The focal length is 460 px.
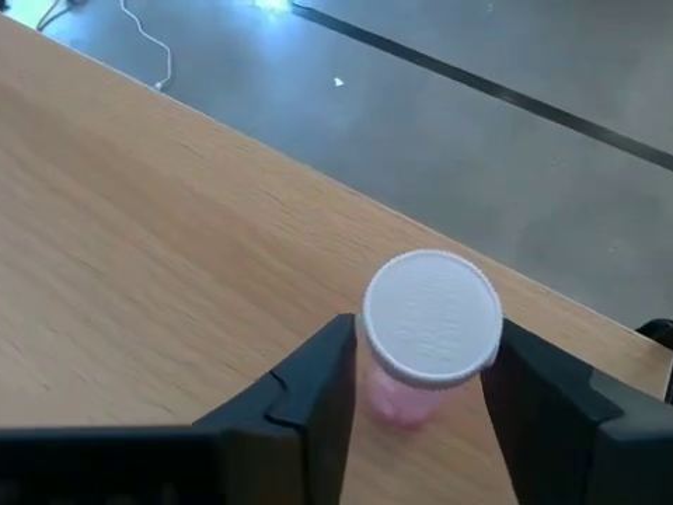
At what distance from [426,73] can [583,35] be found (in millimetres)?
749

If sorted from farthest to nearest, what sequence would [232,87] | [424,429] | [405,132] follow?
[232,87], [405,132], [424,429]

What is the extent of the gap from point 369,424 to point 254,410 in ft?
0.27

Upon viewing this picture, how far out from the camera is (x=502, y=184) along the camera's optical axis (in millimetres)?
1409

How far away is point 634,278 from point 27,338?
1.44m

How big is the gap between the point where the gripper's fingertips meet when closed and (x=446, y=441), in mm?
46

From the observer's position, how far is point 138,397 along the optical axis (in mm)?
141

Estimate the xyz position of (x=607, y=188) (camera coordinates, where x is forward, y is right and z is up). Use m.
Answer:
(1.399, 0.884, 0.208)

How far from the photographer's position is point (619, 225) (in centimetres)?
132.7

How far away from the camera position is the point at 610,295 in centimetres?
119.9

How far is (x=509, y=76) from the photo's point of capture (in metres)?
1.67

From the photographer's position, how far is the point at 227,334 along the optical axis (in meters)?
0.15

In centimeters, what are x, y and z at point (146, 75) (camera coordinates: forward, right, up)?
(168.3, -67.1, 63.2)

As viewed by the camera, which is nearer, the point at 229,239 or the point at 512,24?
the point at 229,239

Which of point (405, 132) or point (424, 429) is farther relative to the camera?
point (405, 132)

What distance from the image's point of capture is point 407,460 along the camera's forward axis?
0.13 m

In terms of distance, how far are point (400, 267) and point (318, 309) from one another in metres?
0.07

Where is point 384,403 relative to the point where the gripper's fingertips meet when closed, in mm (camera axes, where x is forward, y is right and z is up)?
(20, -7, -24)

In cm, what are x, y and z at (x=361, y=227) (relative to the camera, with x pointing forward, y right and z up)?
(17.0, 1.0, 0.9)

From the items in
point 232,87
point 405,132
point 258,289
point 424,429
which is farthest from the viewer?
point 232,87

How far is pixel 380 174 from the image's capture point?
1.43 meters

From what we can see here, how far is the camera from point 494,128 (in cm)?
153.7

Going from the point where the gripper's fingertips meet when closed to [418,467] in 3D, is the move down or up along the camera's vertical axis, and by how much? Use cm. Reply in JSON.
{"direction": "down", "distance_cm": 4.4}

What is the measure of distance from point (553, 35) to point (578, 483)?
7.061 ft

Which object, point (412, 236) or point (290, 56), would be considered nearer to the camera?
point (412, 236)

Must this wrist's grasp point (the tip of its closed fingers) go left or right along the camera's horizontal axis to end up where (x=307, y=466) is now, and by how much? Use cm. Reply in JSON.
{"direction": "left", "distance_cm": 2.5}

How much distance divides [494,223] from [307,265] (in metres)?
1.27
